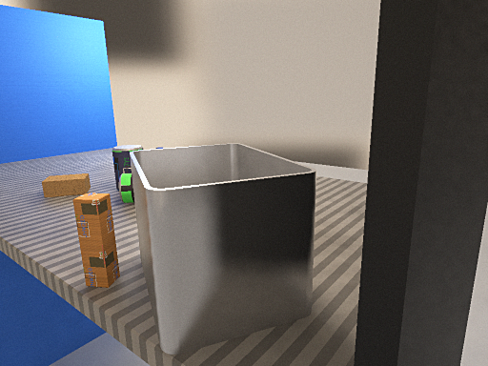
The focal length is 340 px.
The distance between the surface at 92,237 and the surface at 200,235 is 18.5 cm.
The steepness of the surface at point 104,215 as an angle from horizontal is 90°.
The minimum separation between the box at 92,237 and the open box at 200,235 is 3.0 cm.
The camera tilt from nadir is 75°.
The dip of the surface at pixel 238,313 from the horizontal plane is 90°.
